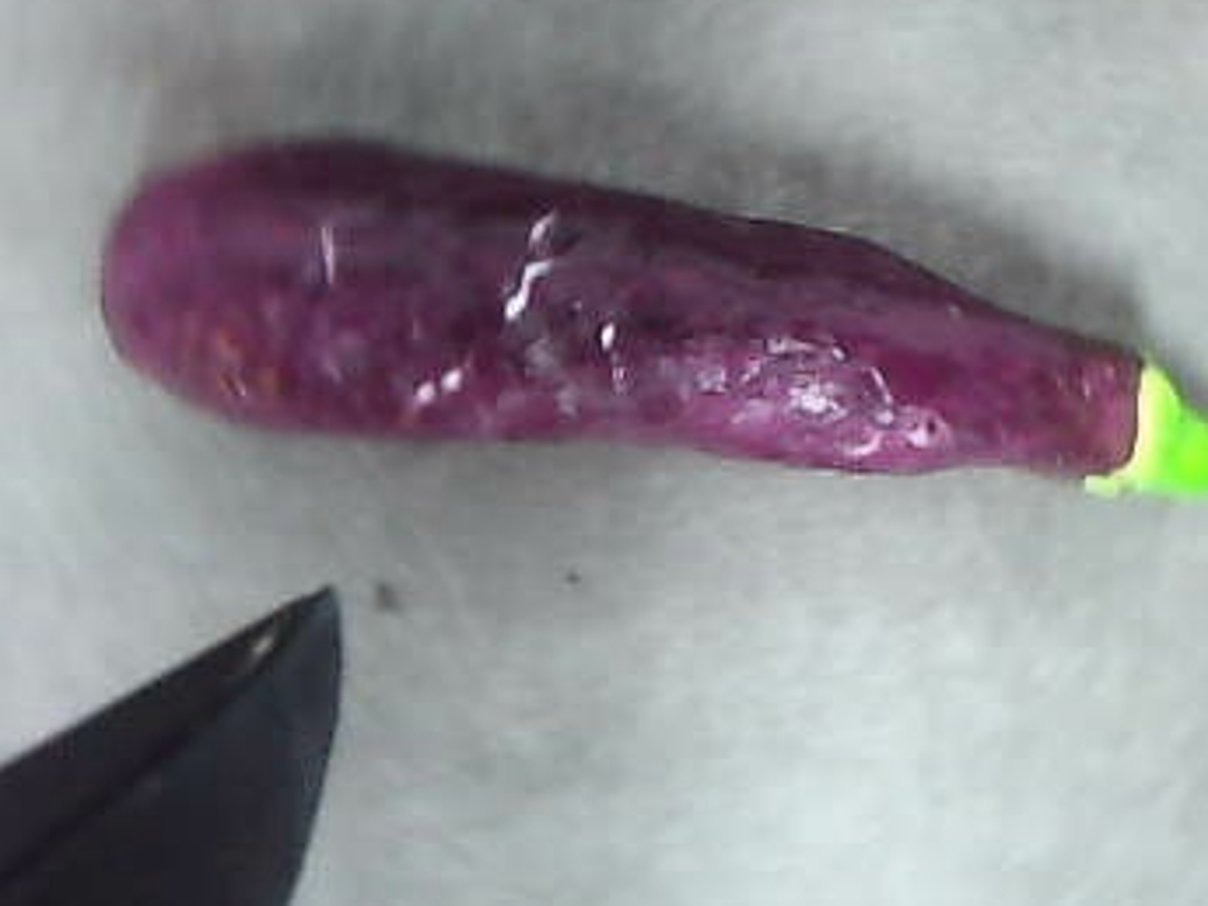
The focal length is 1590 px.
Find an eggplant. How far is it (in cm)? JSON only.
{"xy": [337, 285], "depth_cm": 20.3}
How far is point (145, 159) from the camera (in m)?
0.23
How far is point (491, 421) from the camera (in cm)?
21.2
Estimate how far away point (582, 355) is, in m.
0.21
